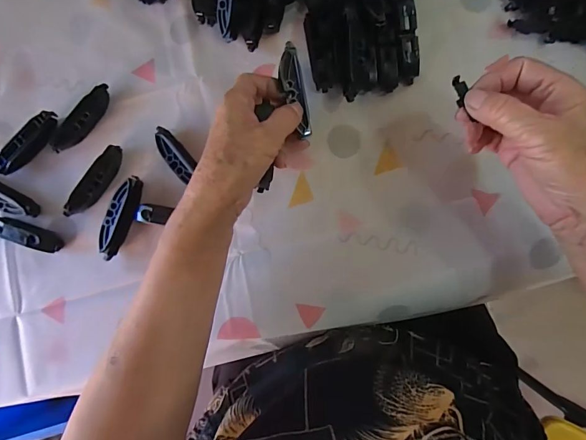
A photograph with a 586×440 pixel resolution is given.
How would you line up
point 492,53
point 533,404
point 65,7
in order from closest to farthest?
point 492,53, point 65,7, point 533,404

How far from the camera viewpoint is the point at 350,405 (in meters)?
0.299

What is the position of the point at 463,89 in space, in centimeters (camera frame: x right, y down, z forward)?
(12.3, -9.4, 25.4)

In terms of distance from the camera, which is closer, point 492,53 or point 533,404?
point 492,53

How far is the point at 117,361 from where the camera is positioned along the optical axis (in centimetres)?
26.8

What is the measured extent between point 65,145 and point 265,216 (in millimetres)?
214

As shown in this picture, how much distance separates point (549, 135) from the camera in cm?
21.9

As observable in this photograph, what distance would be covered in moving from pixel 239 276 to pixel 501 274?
242mm

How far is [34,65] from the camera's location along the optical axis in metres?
0.390

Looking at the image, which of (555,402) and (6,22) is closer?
(6,22)

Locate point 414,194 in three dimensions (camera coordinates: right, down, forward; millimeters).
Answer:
(114, -25, 341)

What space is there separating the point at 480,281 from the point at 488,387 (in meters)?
0.102

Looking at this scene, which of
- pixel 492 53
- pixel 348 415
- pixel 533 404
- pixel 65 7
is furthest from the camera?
pixel 533 404

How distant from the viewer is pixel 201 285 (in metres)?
0.282

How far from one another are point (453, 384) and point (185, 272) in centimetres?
27.1

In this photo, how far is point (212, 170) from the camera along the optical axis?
0.887ft

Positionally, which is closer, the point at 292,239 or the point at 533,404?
the point at 292,239

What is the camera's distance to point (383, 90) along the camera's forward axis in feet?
1.138

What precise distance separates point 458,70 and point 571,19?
0.102 meters

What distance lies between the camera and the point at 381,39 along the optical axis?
1.094ft

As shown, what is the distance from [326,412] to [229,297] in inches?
5.07

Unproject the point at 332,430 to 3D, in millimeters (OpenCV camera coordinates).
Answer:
(29, 149, 276)

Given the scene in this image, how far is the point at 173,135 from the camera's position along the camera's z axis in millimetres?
367
